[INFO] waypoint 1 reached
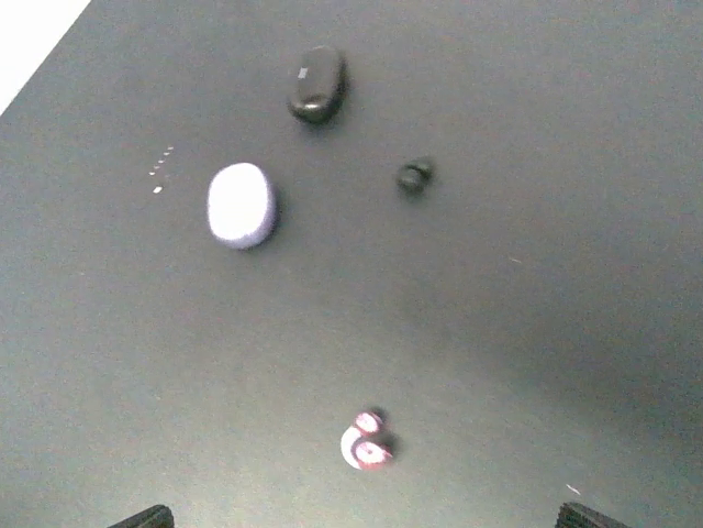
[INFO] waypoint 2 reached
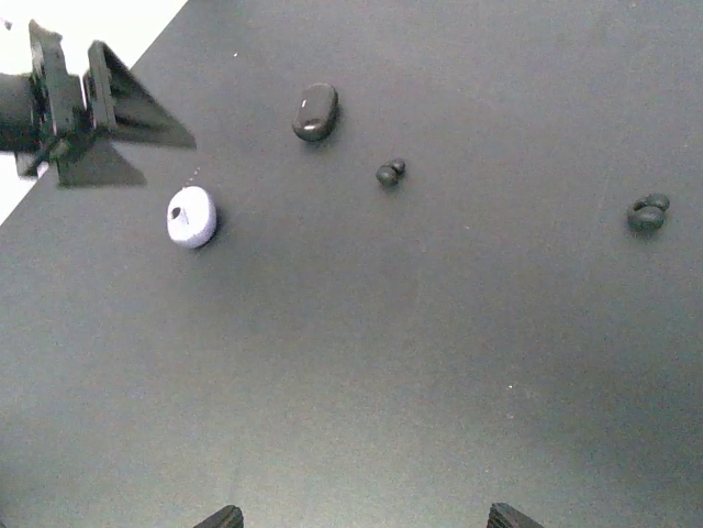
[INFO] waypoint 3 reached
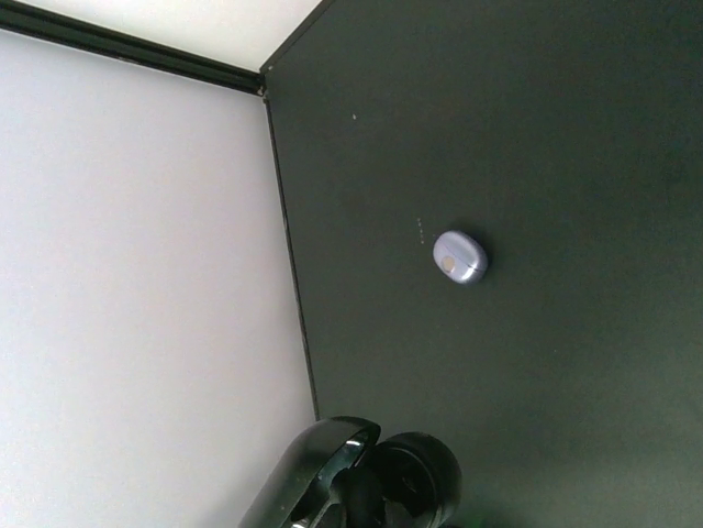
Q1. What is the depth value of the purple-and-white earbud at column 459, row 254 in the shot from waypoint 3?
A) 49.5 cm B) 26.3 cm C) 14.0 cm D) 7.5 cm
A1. A

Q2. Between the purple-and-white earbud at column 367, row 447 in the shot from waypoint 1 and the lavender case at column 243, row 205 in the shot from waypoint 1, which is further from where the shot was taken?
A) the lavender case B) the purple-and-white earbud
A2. A

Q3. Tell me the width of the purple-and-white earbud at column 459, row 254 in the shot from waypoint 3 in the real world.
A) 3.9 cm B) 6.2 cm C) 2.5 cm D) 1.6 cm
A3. B

